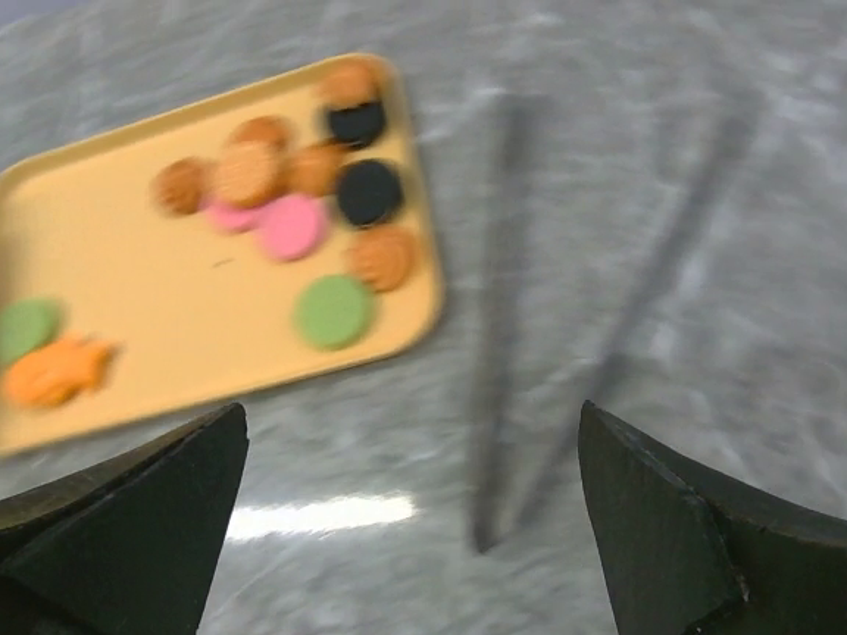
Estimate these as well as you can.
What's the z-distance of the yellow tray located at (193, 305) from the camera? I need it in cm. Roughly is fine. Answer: 35
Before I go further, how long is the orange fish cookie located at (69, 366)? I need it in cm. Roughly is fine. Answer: 7
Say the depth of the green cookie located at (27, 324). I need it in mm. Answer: 372
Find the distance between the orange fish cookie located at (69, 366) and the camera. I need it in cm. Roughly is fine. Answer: 34
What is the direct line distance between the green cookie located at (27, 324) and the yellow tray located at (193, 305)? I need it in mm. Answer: 119
